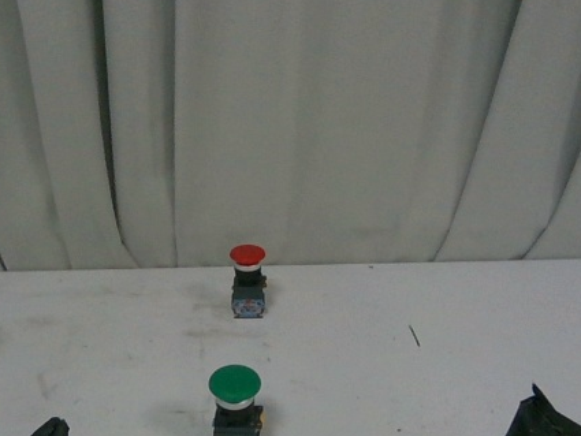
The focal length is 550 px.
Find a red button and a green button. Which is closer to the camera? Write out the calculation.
Red button: at (245, 256), depth ≈ 57.5 cm
Green button: at (233, 383), depth ≈ 39.5 cm
Comparison: 39.5 < 57.5
Answer: green button
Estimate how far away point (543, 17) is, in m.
0.521
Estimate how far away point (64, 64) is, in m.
0.536
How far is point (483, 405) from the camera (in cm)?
47.5
